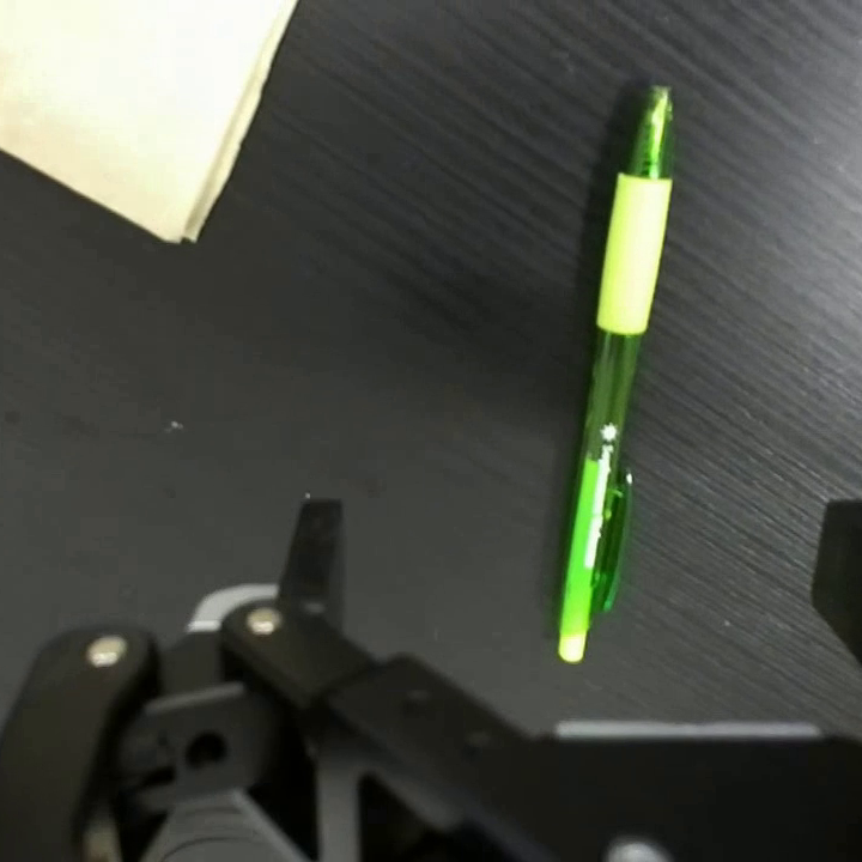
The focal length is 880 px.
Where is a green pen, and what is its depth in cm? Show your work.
Position in the image: (615, 374)
Edge pixels: (576, 663), (655, 88)
Apparent size = sqrt((655 - 576)^2 + (663 - 88)^2) = 580 px
Physical size ≈ 13.8 cm
Depth = focal length * physical size / apparent size = 880 * 13.8 / 580 = 20.9 cm
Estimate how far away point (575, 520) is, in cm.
21.0
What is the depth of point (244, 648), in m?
0.109
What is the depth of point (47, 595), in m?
0.241
